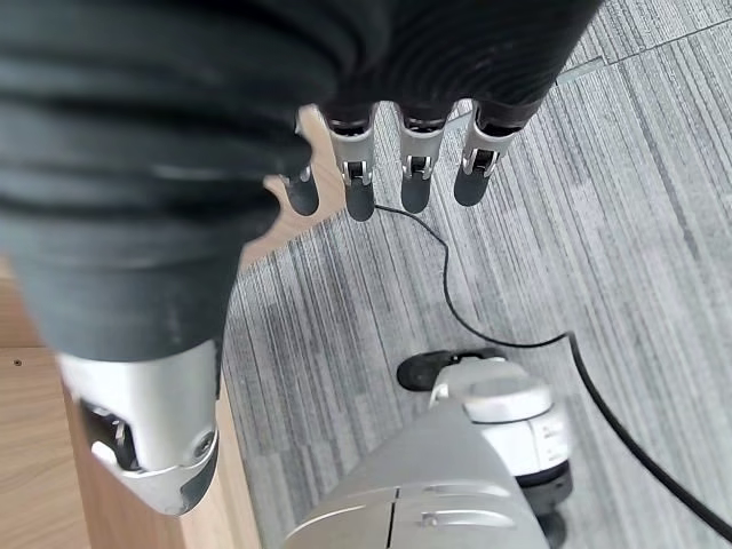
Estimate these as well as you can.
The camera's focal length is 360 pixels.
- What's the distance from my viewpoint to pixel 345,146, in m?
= 0.13
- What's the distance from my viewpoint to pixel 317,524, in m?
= 0.15
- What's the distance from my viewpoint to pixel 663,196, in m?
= 0.55
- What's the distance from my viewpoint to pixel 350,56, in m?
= 0.06
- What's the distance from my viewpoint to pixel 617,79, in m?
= 0.59
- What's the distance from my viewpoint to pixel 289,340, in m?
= 0.72
